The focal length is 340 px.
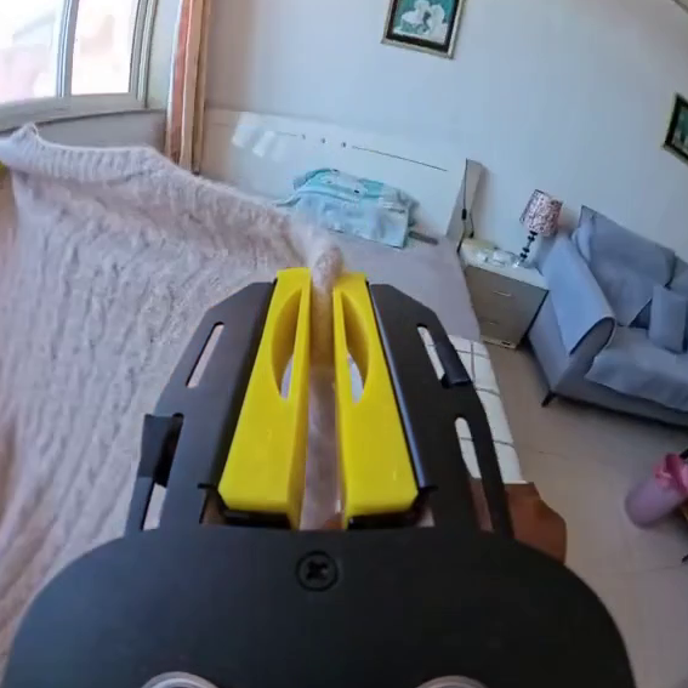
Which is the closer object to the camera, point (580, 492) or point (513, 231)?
point (580, 492)

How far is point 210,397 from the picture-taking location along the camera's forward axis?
76 mm

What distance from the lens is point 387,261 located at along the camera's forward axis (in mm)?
1560

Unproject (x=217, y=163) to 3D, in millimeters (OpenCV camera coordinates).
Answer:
(-897, -1281, 2113)

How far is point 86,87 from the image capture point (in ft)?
4.051

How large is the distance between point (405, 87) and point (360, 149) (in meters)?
0.504

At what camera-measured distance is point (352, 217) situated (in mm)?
1790

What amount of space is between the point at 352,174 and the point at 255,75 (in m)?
0.967

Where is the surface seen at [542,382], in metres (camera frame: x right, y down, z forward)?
(1.244, 0.257, 1.933)

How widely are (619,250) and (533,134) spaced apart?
3.157ft

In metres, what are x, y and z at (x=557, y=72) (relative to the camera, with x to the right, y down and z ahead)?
(1.410, -1.695, 1.494)

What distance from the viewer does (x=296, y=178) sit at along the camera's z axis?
2045 millimetres

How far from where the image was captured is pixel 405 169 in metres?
1.990

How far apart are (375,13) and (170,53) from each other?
133.8cm

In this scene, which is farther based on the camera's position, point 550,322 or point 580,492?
point 550,322

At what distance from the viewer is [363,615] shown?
0.043 meters

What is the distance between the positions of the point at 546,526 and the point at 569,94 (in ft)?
8.064

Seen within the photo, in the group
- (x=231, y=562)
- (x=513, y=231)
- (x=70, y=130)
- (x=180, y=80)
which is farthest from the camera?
(x=513, y=231)

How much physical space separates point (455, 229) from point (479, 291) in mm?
451

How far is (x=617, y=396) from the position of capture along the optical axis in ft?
5.302

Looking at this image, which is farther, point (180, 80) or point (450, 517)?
point (180, 80)

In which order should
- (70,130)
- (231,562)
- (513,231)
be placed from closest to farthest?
(231,562)
(70,130)
(513,231)

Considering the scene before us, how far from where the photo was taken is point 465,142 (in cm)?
186.3
